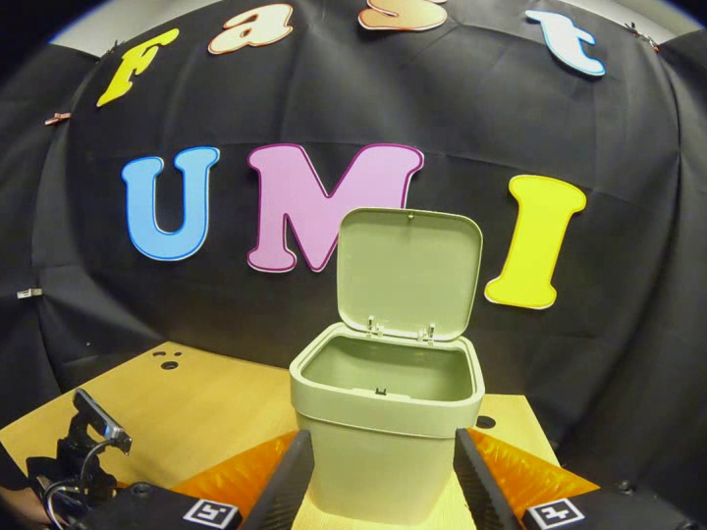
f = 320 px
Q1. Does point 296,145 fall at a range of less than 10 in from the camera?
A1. No

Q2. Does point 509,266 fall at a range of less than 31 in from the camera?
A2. Yes

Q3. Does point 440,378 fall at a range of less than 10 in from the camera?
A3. No

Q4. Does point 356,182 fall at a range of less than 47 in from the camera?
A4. Yes

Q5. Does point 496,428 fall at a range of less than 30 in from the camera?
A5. Yes

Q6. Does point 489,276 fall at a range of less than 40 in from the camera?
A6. Yes

